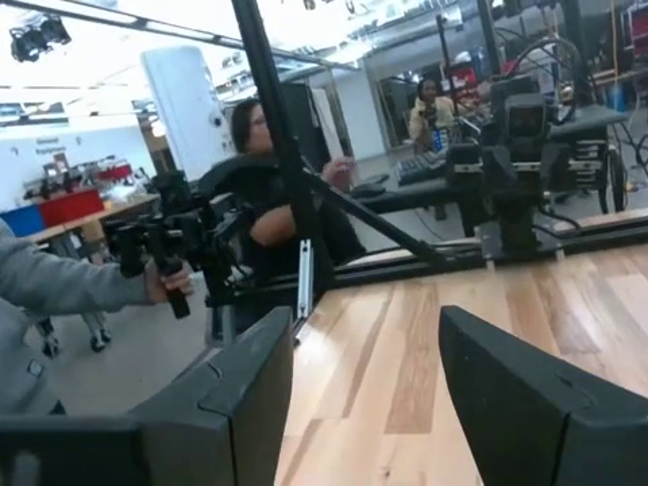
What's the straight distance from point column 411, row 316 over to point column 37, row 20? Answer in cm. Format: JSON
Answer:
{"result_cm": 465}
I want to know how far point column 401, row 60 is from the camera. Answer in cm. Format: JSON
Answer:
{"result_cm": 471}
Estimate how far from the lens point column 37, row 20 is. Answer in cm. Format: JSON
Answer:
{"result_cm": 385}
Say the depth of point column 61, row 373. Answer in cm. Format: JSON
Answer:
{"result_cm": 301}
How far is point column 378, row 308 from where the picture was taken? Answer in cm. Format: JSON
Answer:
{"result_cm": 70}
Point column 89, row 330 — depth? Answer in cm. Format: JSON
Answer:
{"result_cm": 339}
Depth-wise, which is further back, point column 444, row 405 or point column 411, row 316? Format: JSON
Answer:
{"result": "point column 411, row 316"}
How much is the distance from point column 401, row 60 to point column 444, row 405? Answer in cm. Format: JSON
Answer:
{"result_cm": 482}
